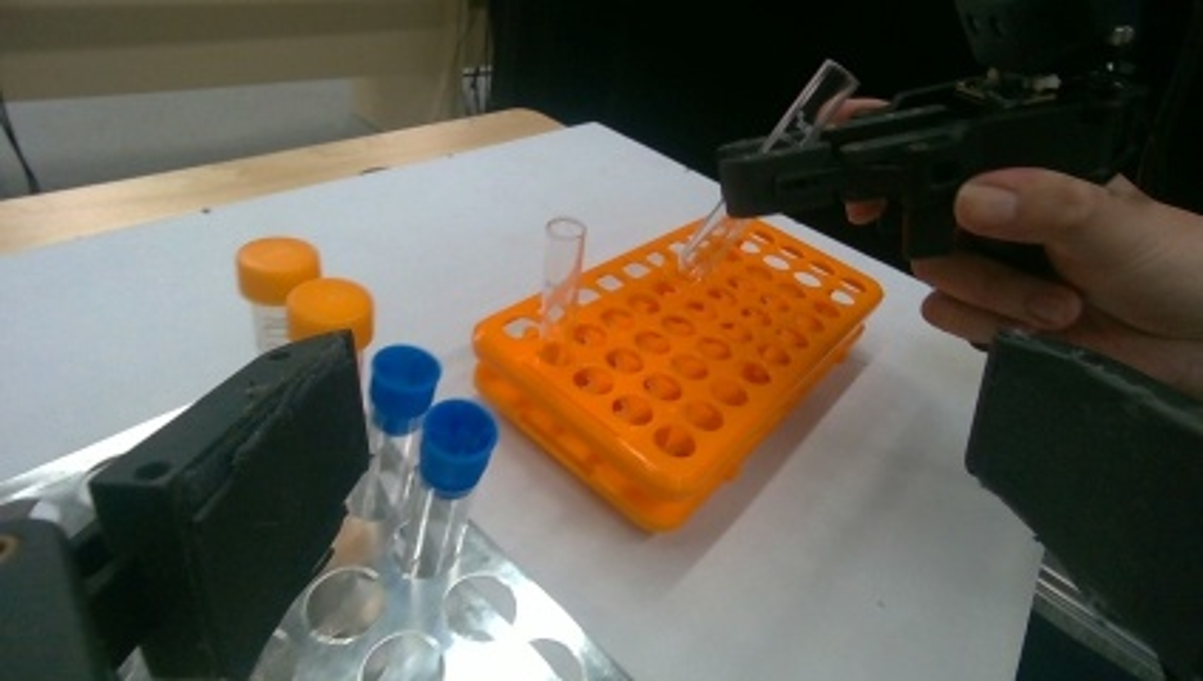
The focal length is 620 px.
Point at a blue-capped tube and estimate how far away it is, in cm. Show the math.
Pixel: (461, 424)
Opposite edges: (416, 481), (470, 499)
Apparent size = sqrt((470 - 416)^2 + (499 - 481)^2) = 57 px
Physical size: about 1.3 cm
Distance = focal length * physical size / apparent size = 620 * 1.3 / 57 = 14.1 cm
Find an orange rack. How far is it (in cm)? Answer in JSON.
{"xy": [690, 361], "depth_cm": 29.7}
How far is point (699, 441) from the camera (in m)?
0.253
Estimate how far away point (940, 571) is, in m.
0.284
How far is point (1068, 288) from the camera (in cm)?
23.1
